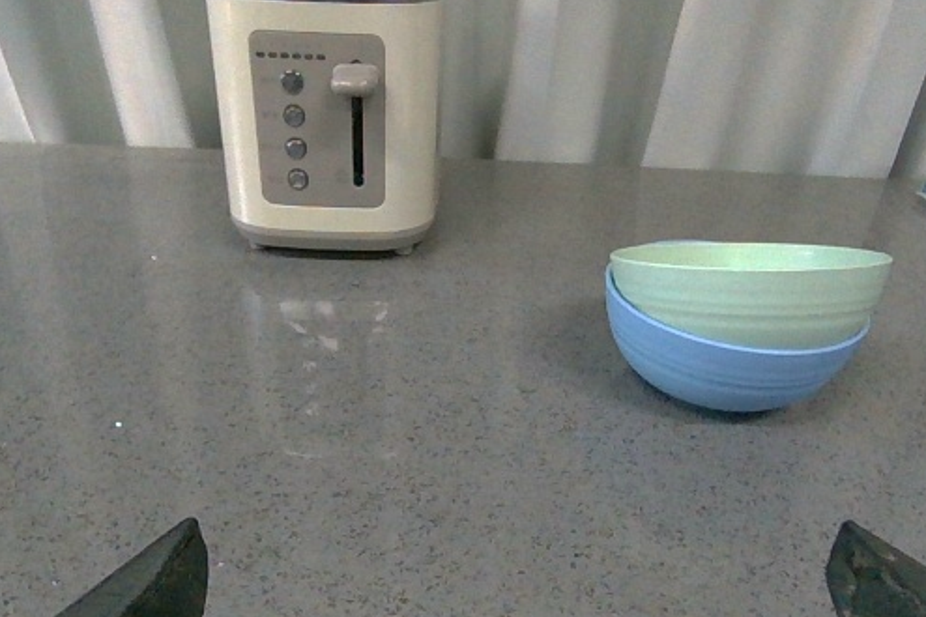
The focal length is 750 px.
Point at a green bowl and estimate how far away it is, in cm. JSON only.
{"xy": [743, 294], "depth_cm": 34.3}
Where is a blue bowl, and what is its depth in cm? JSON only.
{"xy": [700, 371], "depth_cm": 36.2}
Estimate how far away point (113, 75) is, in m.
0.74
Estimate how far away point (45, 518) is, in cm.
31.1
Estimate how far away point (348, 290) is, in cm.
50.7
